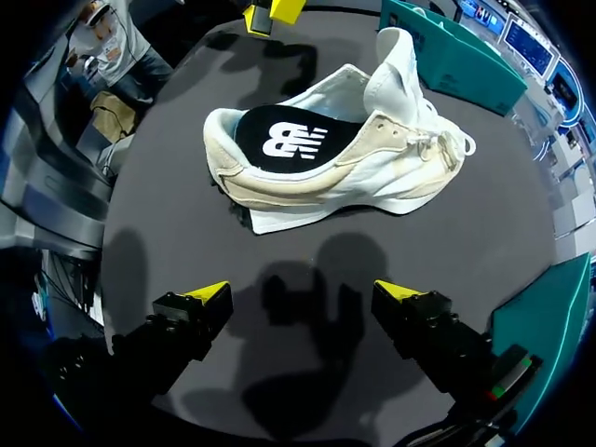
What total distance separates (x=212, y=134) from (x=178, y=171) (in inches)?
7.00

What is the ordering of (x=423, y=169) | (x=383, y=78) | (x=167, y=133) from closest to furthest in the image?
(x=383, y=78) → (x=423, y=169) → (x=167, y=133)

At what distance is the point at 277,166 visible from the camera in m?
0.135

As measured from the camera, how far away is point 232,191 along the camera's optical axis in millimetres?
145

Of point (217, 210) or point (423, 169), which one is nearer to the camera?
point (423, 169)

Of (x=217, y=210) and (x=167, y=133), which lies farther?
(x=167, y=133)

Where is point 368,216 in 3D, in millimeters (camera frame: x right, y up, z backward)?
(70, -2, -201)

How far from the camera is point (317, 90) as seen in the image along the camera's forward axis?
0.139 meters

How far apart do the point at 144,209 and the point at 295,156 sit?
241mm

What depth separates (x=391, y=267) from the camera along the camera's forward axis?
182mm

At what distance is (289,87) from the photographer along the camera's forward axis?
0.277m

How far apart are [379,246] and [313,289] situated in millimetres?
80

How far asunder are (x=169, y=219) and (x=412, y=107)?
28.3 cm

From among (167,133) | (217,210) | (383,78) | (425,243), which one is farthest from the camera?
(167,133)

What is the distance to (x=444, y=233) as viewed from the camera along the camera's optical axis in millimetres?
188

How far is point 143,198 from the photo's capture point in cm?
22.7

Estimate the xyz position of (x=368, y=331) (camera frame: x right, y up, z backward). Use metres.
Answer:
(0.066, -0.117, -0.163)

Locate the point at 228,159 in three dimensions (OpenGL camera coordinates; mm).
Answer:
(-46, 34, -115)

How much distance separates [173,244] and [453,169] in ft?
1.111

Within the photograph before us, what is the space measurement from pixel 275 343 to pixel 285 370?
1.33 inches

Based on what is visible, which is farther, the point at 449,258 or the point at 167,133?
the point at 167,133

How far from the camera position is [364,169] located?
0.130 m

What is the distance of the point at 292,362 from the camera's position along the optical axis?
0.515ft
